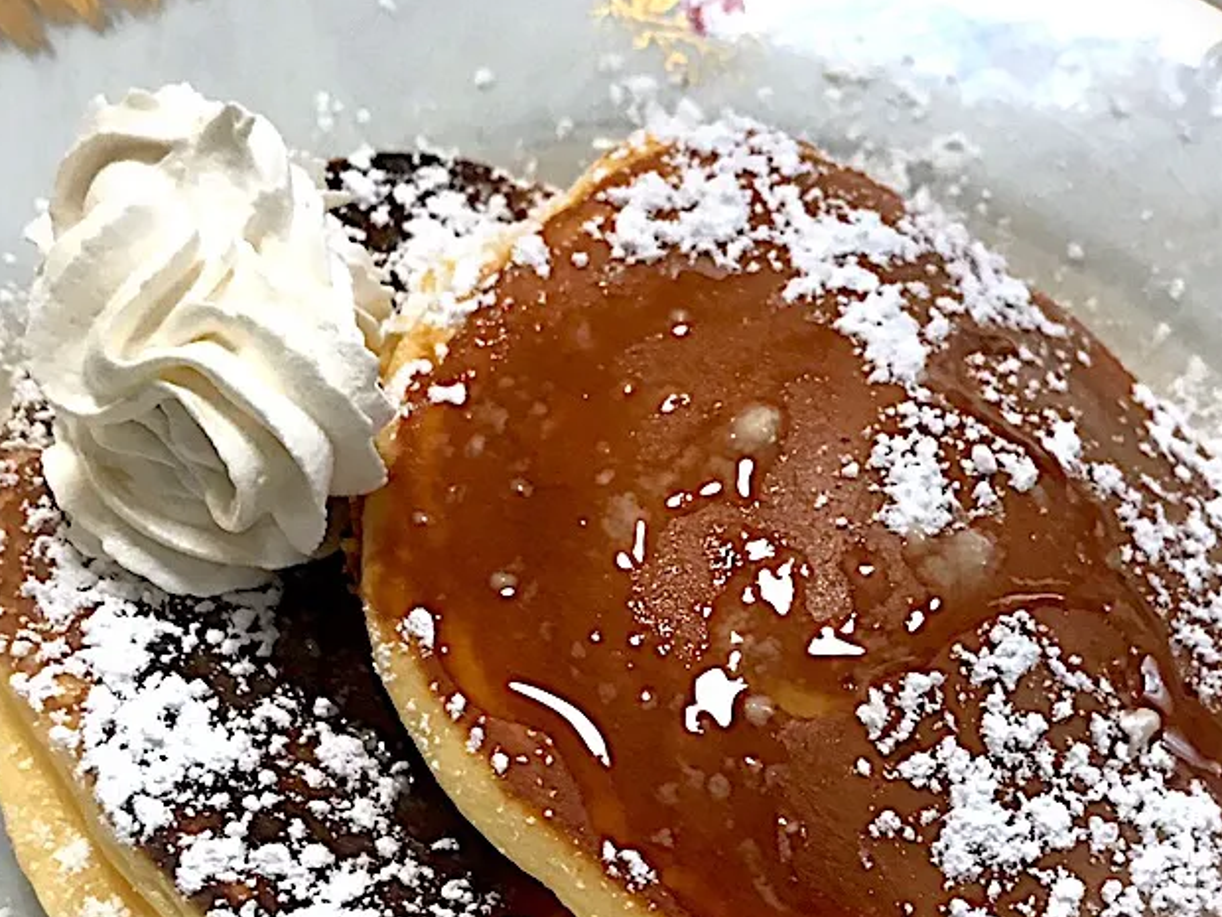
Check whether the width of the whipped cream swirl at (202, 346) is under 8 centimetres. Yes.
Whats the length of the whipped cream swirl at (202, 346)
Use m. 0.052 metres end to end.
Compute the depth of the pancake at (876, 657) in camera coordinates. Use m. Its depth is about 0.245 metres.
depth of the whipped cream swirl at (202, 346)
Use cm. About 24.4 centimetres from the camera.
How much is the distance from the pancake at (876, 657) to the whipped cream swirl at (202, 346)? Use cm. Roughly 7.4 centimetres.
